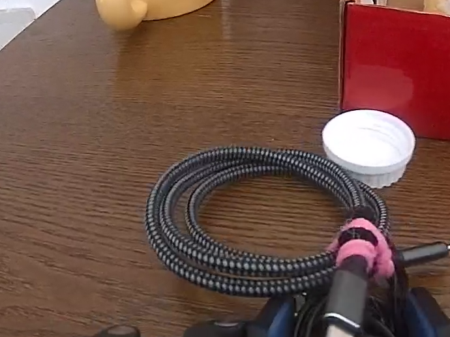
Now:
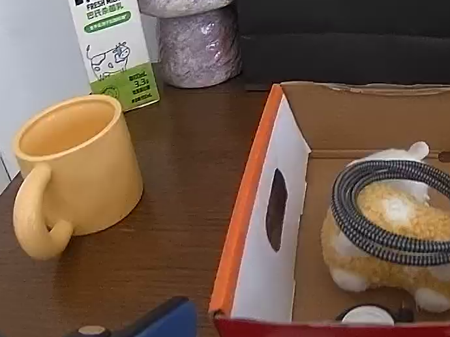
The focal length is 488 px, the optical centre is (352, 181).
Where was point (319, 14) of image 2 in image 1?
out of view
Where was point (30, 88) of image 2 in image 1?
out of view
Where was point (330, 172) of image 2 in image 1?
out of view
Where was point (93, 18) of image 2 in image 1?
out of view
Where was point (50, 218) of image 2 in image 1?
out of view
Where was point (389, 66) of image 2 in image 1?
out of view
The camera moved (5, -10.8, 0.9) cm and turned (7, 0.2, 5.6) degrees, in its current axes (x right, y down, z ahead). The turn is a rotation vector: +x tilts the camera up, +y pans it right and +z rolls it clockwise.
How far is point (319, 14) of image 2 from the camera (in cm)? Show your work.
In image 1: out of view, so can't triangulate
Estimated depth ≈ 48.0 cm
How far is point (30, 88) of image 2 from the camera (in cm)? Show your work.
In image 1: out of view, so can't triangulate
Estimated depth ≈ 66.4 cm
